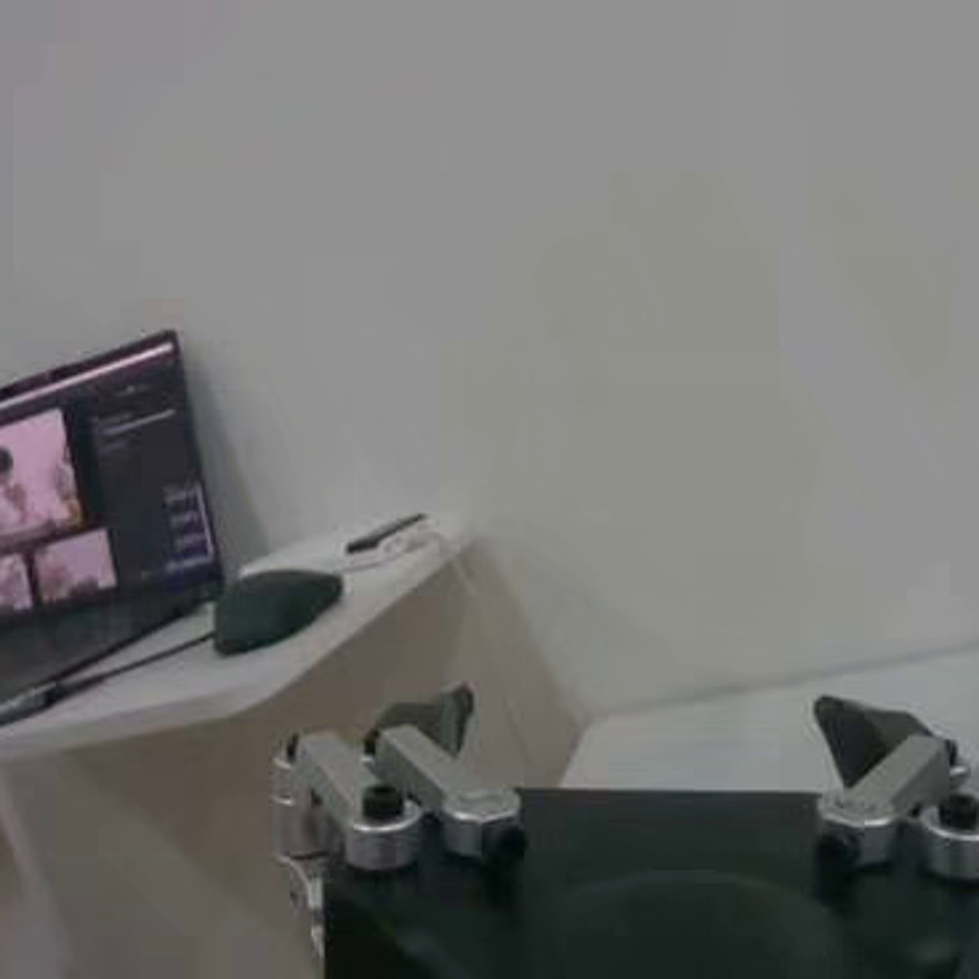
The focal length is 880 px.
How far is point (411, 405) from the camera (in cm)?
81.2
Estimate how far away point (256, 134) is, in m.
0.800
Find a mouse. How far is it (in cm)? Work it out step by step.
Position in the image: (270, 607)
Opposite edges: (217, 624), (341, 583)
Size in pixels = sqrt((341 - 217)^2 + (624 - 583)^2) = 131 px
Physical size: about 8.6 cm
Depth = focal length * physical size / size in pixels = 880 * 8.6 / 131 = 57.8 cm
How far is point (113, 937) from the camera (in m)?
1.025
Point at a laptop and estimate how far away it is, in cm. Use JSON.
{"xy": [62, 490], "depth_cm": 88.8}
